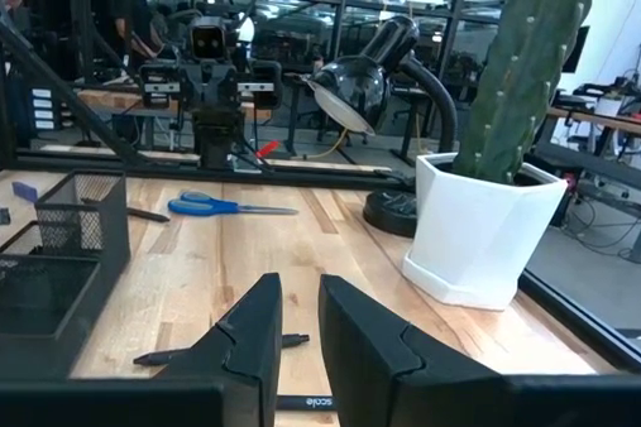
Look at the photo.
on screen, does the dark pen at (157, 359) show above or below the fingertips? below
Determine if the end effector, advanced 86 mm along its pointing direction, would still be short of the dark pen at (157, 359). yes
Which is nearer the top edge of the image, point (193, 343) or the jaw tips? the jaw tips
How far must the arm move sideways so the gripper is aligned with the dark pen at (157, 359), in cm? 9.7 cm to the left
